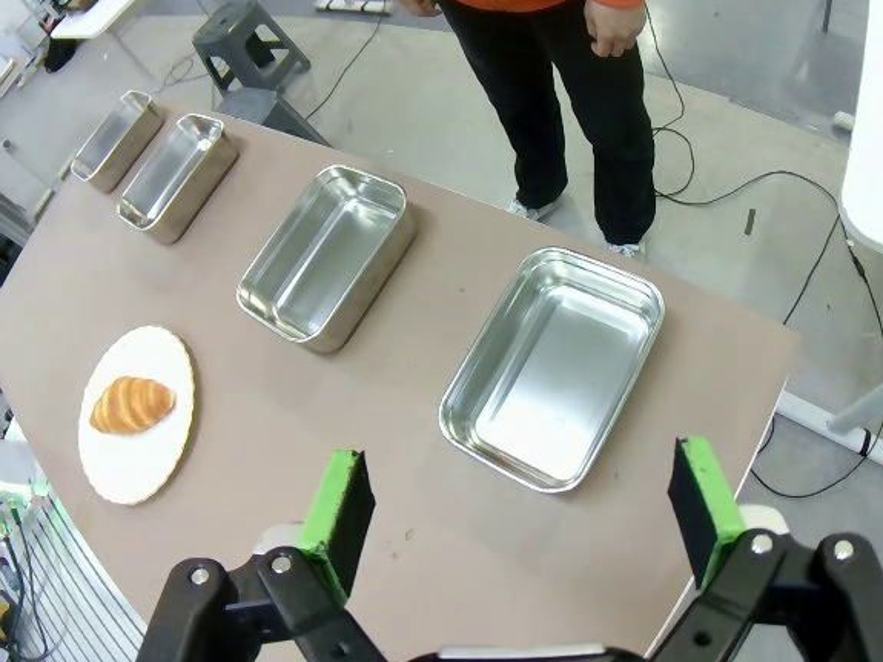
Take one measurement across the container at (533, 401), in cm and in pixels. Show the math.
True size ~ 18.8 cm
Edge pixels: (497, 469), (606, 266)
Apparent size = sqrt((606 - 497)**2 + (469 - 266)**2) = 230 px
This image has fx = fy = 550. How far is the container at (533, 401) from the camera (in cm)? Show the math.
Depth = focal length * true size / apparent size = 550 * 18.8 / 230 = 45.0 cm
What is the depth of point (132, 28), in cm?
307.0
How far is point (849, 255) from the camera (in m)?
1.326
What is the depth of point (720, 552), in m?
0.098
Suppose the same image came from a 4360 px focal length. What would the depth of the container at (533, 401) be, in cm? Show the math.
Depth = focal length * true size / apparent size = 4360 * 18.8 / 230 = 356.4 cm
